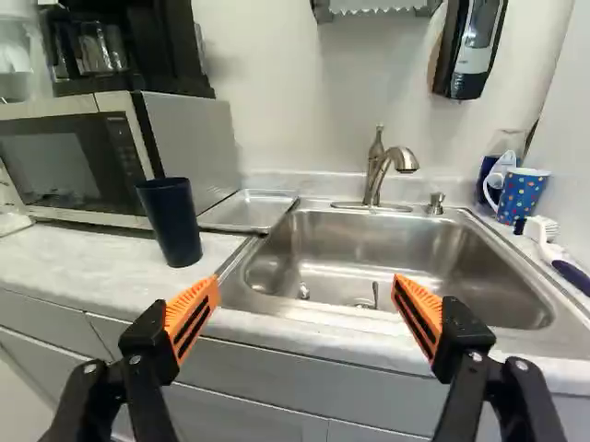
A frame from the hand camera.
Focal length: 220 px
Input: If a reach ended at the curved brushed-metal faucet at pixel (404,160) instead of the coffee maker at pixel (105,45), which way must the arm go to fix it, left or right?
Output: left
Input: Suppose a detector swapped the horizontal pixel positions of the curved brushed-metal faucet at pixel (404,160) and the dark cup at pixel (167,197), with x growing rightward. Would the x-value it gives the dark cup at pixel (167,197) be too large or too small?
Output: too large
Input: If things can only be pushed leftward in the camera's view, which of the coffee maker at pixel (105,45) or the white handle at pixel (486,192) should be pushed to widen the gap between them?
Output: the coffee maker
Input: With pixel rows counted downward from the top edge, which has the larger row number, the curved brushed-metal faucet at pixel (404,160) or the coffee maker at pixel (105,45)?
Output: the curved brushed-metal faucet
